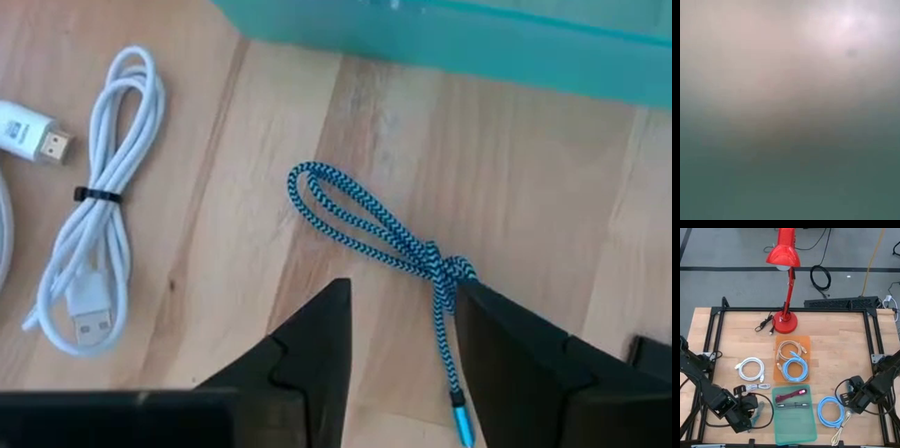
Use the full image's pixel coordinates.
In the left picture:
By how much, and which way, is the teal tray near 537,35 off to the side of the gripper in centimetres?
Answer: 5.0 centimetres right
How far must you still advance to be level with the teal tray near 537,35 in centimetres?
Answer: 6.6 centimetres
How far vertically does the teal tray near 537,35 sit from the gripper's forward line, in the gripper's own frame in centimetres?
Answer: 6.1 centimetres up
